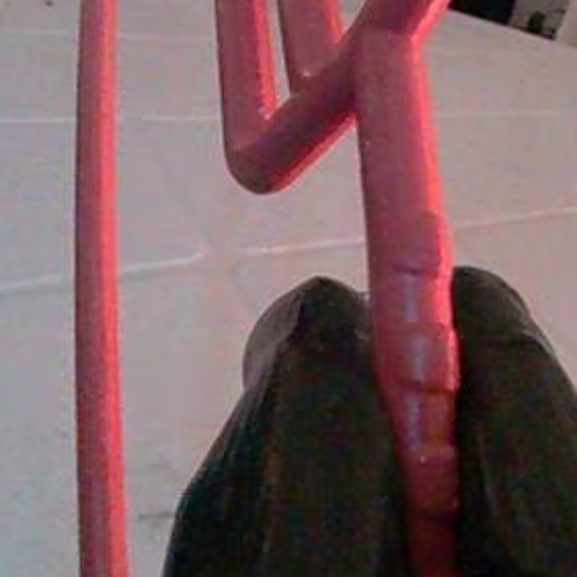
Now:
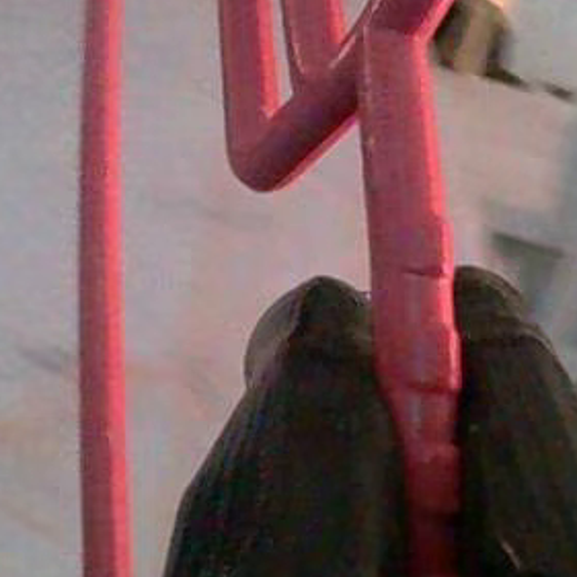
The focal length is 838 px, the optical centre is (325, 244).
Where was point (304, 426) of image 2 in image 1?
on the gripper
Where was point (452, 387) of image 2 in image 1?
on the gripper
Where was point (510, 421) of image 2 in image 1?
on the gripper
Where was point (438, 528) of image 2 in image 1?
on the gripper
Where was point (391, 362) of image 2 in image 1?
on the gripper
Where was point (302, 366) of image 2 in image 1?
on the gripper
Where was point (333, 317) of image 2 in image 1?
on the gripper
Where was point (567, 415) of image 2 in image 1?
on the gripper
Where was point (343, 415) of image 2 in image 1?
on the gripper
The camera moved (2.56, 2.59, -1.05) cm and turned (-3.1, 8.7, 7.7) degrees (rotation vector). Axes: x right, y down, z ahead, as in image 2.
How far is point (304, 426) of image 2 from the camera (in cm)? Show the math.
Same point in image 1: it moves with the camera, so can't triangulate
Depth ~ 6.3 cm
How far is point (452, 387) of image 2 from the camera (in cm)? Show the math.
Same point in image 1: it moves with the camera, so can't triangulate
Depth ~ 7.0 cm
